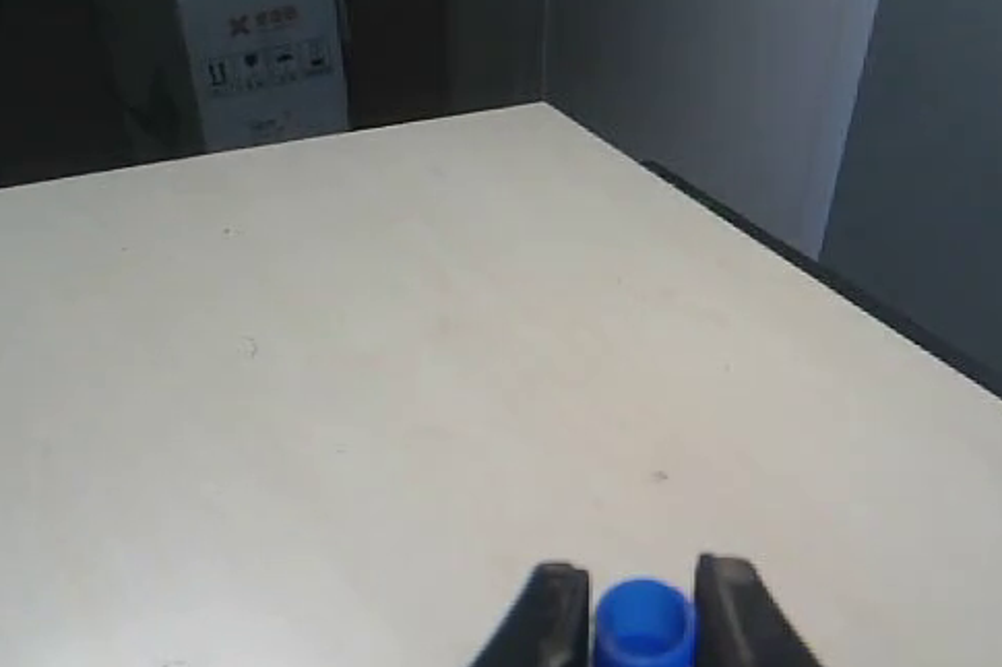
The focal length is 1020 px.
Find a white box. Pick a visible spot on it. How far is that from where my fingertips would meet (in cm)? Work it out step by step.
Where the fingertips would meet: pixel (643, 632), depth ≈ 12.0 cm
White box: pixel (248, 34), depth ≈ 128.2 cm
Ahead = object depth − fingertip depth = 128.2 − 12.0 = 116.2 cm
Right of the fingertips ≈ -49.7 cm
Down from the fingertips ≈ -44.2 cm
Distance = √(ahead² + right² + down²) = √(116.2² + (-49.7)² + (-44.2)²) = 133.9 cm
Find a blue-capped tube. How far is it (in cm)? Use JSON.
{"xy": [641, 657], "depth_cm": 11.5}
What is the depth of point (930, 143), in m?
0.92
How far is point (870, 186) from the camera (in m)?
1.00
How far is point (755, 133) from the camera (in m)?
1.12
